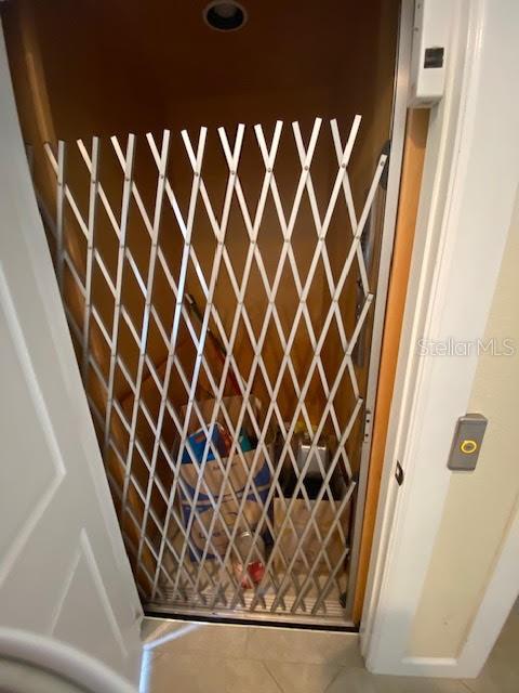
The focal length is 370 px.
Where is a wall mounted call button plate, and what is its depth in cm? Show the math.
Location: (467, 442)
Edge pixels: (458, 470), (476, 414)
Size in pixels = sqrt((476 - 458)^2 + (470 - 414)^2) = 59 px
True size: about 12.0 cm
Distance from the camera = focal length * true size / size in pixels = 370 * 12.0 / 59 = 75.3 cm
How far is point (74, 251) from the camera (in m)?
0.88
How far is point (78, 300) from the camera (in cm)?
91.8
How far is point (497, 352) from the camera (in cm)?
70.6
